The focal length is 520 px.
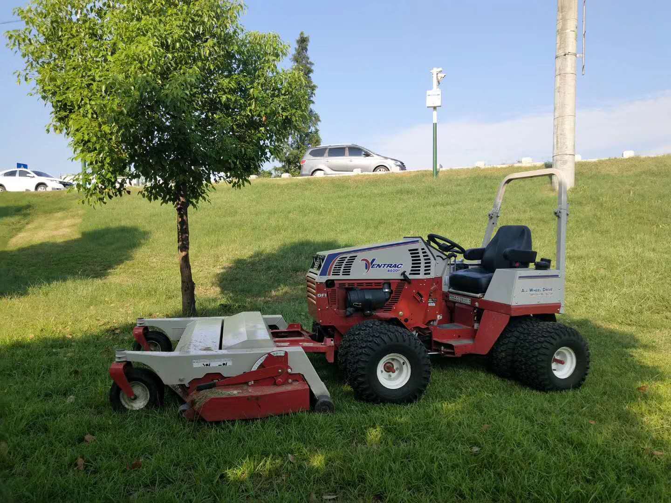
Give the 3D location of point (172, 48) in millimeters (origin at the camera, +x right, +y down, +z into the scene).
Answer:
(-2146, -2680, 6910)

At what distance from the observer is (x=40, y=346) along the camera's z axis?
6.23 m

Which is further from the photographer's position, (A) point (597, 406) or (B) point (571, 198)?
(B) point (571, 198)

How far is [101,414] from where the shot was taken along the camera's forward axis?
4219 mm

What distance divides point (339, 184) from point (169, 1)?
47.2ft

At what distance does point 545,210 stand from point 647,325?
27.6ft

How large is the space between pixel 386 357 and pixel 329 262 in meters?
1.11

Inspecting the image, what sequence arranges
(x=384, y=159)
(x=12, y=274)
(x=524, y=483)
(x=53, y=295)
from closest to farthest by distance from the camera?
(x=524, y=483)
(x=53, y=295)
(x=12, y=274)
(x=384, y=159)

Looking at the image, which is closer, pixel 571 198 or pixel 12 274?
pixel 12 274

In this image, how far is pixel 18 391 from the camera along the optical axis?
4762 mm

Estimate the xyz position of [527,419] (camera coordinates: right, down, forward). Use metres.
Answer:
(1.55, 1.35, 4.22)

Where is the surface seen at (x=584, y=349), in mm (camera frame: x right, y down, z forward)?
(2408, 948, 5070)

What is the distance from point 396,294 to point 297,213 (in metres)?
12.4

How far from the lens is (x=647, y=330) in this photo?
7.58 metres

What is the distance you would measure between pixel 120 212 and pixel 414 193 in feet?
36.2

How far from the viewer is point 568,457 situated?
349 centimetres

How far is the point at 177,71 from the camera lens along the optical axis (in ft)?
22.6

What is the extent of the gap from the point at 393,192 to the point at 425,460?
1680cm

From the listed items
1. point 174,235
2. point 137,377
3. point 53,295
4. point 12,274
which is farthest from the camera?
point 174,235

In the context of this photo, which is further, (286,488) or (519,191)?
(519,191)

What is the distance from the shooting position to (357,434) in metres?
3.86

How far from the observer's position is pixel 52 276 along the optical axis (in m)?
11.9

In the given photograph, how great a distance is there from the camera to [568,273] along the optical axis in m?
10.5
